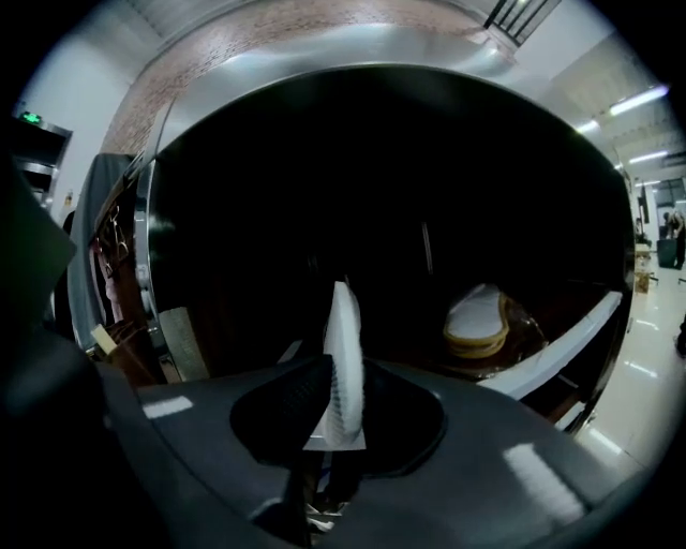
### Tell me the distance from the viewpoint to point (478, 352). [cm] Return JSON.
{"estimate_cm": 13.5}

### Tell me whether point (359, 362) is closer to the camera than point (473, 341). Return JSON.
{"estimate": true}

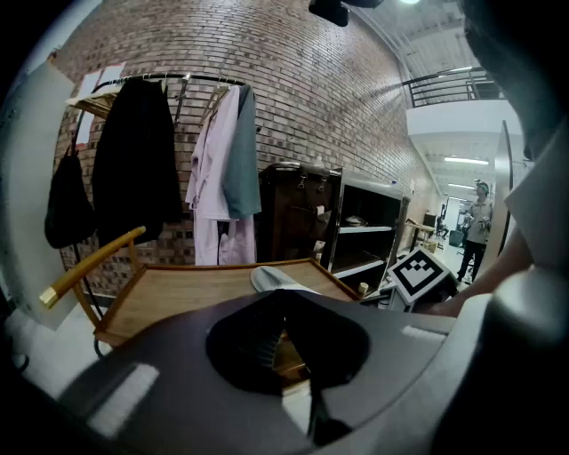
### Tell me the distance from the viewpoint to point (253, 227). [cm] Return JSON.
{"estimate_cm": 55.4}

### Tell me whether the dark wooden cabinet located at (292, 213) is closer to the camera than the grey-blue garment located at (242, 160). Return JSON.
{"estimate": false}

